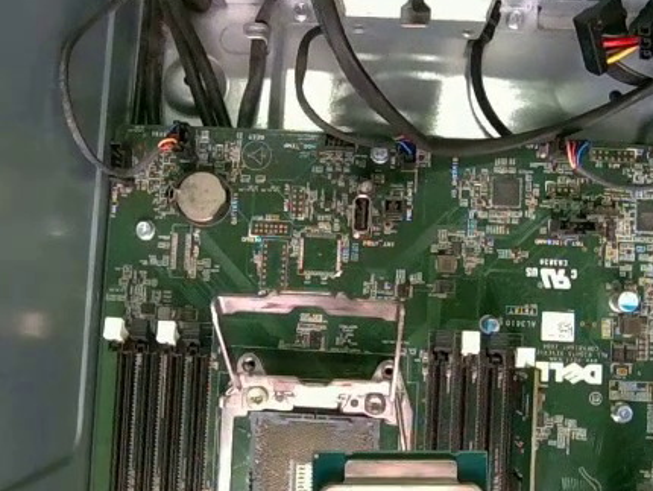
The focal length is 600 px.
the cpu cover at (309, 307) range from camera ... 24 centimeters
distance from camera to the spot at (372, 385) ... 23 centimeters
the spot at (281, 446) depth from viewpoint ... 24 centimeters
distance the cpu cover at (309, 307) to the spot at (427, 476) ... 10 centimeters
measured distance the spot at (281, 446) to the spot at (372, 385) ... 4 centimeters
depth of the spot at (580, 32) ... 21 centimeters
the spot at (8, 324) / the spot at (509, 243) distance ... 18 centimeters
